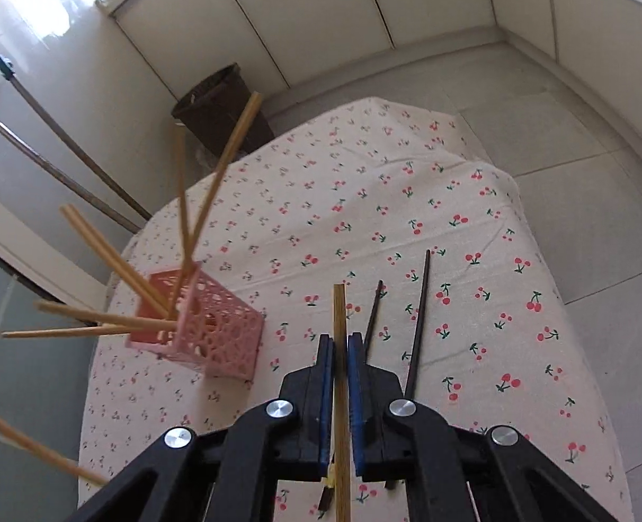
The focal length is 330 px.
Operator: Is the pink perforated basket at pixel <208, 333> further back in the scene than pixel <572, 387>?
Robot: Yes
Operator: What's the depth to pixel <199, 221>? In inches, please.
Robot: 9.3 in
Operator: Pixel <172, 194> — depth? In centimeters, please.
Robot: 96.1 cm
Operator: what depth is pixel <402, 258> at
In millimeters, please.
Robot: 287 mm
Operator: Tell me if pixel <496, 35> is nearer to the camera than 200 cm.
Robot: Yes
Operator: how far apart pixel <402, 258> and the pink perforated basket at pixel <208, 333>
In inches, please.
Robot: 7.1 in
